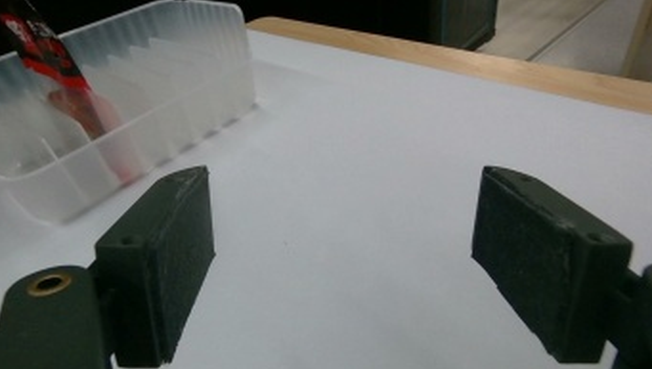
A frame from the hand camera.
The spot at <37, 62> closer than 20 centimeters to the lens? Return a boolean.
False
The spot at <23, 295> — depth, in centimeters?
6.1 centimeters.
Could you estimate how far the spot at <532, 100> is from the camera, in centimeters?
34.8 centimeters.
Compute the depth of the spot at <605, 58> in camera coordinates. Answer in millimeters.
1786 millimeters.
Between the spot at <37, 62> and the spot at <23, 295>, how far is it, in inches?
13.4 inches.
